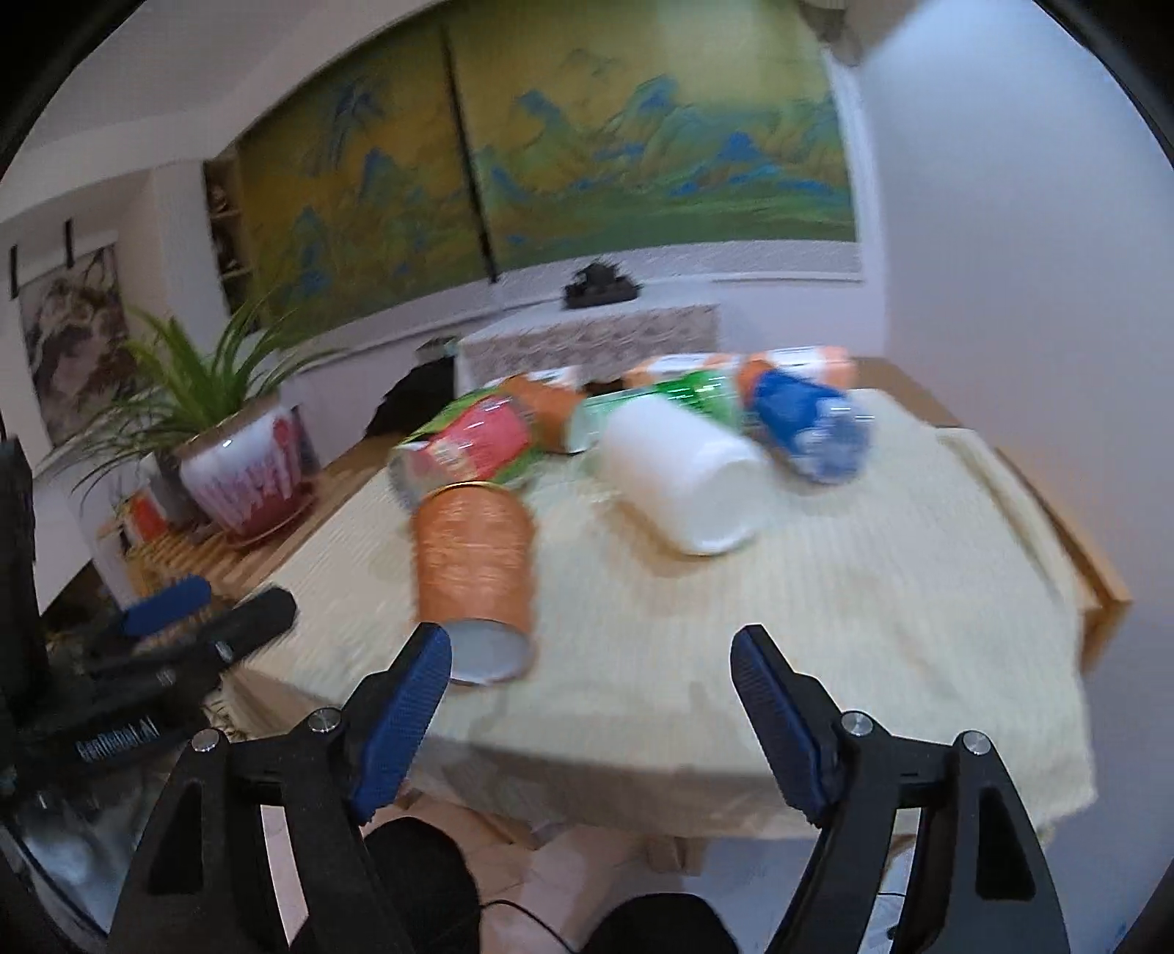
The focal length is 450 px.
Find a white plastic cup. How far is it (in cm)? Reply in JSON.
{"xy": [698, 481], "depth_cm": 22.5}
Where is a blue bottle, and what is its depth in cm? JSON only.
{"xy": [817, 425], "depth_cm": 27.2}
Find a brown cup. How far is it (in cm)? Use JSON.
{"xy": [552, 405], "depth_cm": 39.1}
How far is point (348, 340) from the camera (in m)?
2.005
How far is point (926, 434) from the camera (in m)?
0.340
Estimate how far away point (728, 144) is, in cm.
121.3
